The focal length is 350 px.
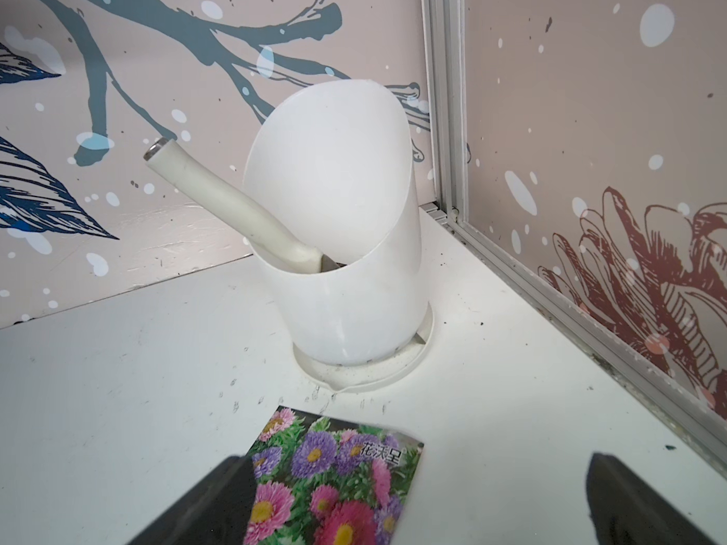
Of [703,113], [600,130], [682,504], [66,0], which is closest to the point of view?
[682,504]

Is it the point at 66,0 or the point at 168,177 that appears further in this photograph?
the point at 66,0

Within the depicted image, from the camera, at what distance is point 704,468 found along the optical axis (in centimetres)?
17.3

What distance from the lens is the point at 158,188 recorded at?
0.485m

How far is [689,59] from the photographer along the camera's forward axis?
0.205 meters

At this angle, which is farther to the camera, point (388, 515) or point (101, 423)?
point (101, 423)

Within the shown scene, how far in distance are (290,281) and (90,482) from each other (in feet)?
0.583

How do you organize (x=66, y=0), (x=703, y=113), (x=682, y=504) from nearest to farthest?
(x=682, y=504), (x=703, y=113), (x=66, y=0)

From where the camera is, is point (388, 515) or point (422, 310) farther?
point (422, 310)

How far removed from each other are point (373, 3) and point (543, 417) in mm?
498

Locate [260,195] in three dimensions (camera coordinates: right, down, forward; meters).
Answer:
(-0.068, -0.049, 0.253)

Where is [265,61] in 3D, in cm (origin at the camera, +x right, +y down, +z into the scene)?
(-11.8, -24.6, 46.1)

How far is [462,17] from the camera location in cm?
42.2

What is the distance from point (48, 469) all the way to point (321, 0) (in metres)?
0.499

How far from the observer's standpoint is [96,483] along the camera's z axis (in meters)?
0.248

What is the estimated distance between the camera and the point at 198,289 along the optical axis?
0.418m

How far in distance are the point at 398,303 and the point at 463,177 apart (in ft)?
1.150

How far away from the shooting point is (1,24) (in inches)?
15.50

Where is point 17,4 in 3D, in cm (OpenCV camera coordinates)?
(-32.5, -24.0, 39.0)

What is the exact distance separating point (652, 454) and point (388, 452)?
0.159 m

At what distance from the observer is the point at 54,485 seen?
254 mm

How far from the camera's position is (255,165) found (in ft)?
0.831

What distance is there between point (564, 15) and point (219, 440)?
1.382 feet
